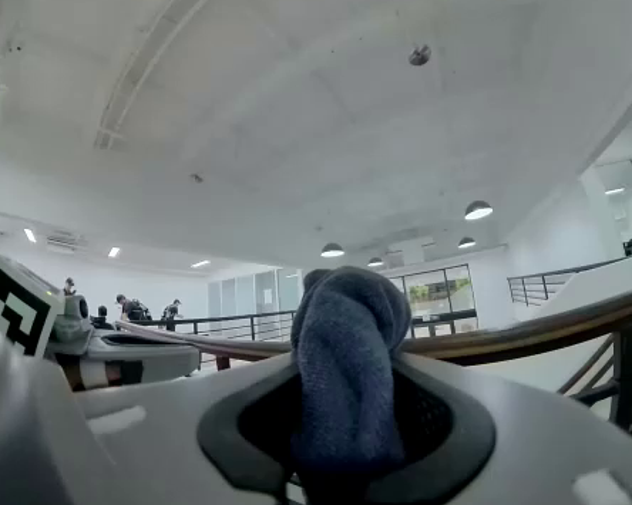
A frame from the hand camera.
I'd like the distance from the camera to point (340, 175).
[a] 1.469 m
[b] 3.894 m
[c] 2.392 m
b
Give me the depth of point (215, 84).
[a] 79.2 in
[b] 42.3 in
a
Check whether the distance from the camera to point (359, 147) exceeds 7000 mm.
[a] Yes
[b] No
b
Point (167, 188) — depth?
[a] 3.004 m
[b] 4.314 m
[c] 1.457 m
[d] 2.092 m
a
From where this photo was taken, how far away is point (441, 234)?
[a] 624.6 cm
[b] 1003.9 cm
a
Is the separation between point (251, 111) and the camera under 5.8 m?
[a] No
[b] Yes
b
